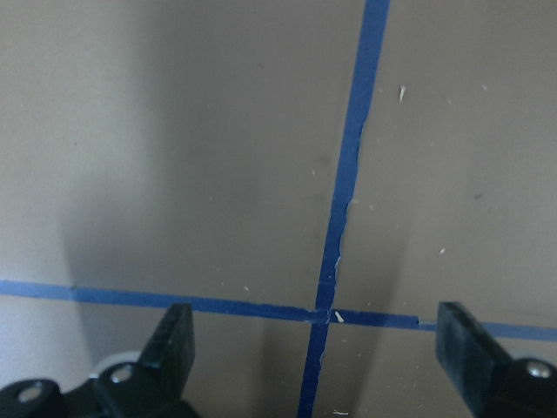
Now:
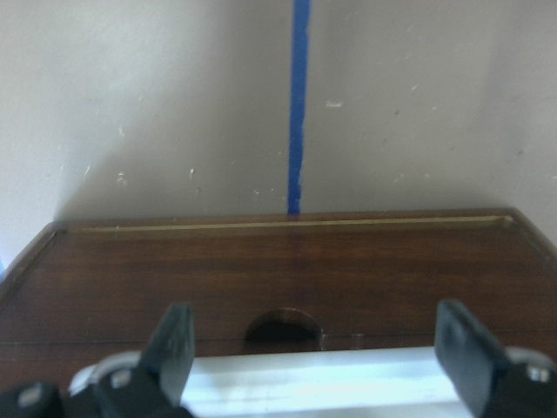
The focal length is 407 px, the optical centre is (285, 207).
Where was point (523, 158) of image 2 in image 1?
out of view
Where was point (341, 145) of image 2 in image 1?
out of view
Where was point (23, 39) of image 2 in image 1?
[39, 338]
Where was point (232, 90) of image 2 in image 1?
[242, 393]
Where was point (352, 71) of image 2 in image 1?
[362, 389]
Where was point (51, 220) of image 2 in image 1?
out of view
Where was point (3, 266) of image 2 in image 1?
out of view
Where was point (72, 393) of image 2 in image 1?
on the gripper
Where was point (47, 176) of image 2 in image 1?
out of view
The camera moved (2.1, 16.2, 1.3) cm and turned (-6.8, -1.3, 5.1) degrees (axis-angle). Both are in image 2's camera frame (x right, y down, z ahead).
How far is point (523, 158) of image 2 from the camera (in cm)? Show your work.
Same point in image 1: out of view, so can't triangulate
Depth by eye ~ 28.1 cm
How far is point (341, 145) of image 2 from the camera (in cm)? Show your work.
Same point in image 1: out of view, so can't triangulate
Depth by eye ~ 27.7 cm
